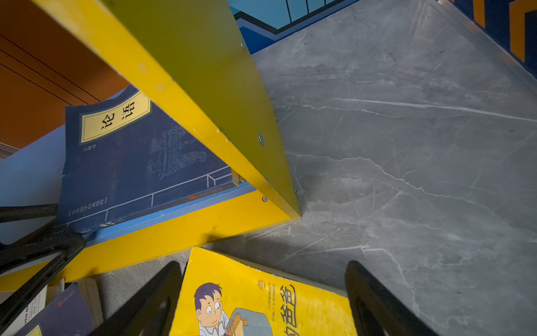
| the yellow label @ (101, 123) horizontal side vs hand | Left |
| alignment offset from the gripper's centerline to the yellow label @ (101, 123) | 16.7 cm to the left, 3.3 cm up |
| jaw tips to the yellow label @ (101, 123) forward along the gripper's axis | 13.5 cm |
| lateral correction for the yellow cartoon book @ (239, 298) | Left |
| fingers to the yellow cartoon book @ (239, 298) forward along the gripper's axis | 6.4 cm |
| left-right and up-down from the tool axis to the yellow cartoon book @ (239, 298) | 2.4 cm to the left, 13.6 cm down |
